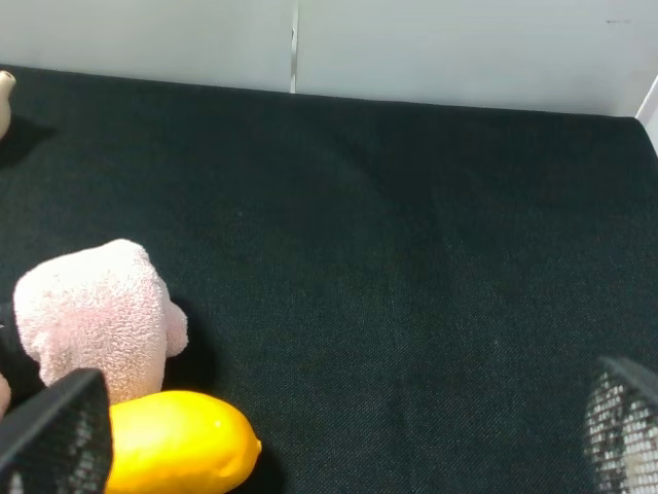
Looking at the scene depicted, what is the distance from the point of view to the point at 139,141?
0.581 meters

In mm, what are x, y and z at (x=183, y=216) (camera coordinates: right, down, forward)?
(-123, -26, 522)

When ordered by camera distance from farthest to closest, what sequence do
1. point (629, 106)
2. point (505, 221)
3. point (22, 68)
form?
point (629, 106), point (22, 68), point (505, 221)

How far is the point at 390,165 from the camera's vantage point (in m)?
0.595

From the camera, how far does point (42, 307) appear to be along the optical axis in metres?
0.360

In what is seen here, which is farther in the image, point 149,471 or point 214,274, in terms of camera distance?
point 214,274

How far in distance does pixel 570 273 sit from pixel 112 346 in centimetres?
36.0

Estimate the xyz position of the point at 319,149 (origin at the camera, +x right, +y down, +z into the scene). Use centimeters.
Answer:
(-1.1, -9.5, 60.0)

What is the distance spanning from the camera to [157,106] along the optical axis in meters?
0.621

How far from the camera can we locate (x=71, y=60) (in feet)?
2.155

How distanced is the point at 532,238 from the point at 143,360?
34.1cm

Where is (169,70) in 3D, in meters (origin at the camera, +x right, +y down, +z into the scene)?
(-0.171, -0.187, 0.665)

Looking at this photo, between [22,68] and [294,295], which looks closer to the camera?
[294,295]

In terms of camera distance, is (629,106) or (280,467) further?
(629,106)

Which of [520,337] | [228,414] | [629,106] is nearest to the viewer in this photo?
[228,414]

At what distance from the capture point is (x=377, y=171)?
586 mm

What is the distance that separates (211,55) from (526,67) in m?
0.332

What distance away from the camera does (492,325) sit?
47.5 cm

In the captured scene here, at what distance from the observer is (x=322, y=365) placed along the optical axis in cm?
43.7

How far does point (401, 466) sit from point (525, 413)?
9.8 cm

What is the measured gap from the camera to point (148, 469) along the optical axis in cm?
33.0

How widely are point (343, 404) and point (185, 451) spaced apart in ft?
0.390

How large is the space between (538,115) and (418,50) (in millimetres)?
146
